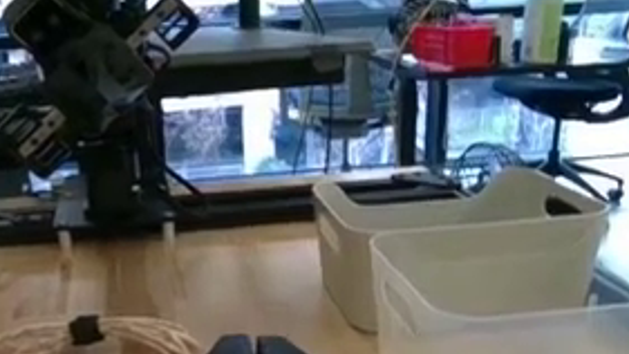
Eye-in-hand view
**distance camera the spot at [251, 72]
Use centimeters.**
About 111.3 cm from the camera.

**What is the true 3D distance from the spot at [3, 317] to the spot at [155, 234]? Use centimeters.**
They're about 21.9 cm apart.

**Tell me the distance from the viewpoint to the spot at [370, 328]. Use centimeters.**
Around 53.3 cm.

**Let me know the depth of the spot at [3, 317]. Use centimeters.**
Depth: 54.4 cm.

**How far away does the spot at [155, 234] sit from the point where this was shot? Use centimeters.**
The depth is 74.0 cm.

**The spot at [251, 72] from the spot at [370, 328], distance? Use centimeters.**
Estimated: 65.2 cm.

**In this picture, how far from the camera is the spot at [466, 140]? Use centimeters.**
Roughly 373.3 cm from the viewpoint.

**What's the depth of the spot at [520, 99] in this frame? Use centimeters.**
Maybe 339.6 cm.

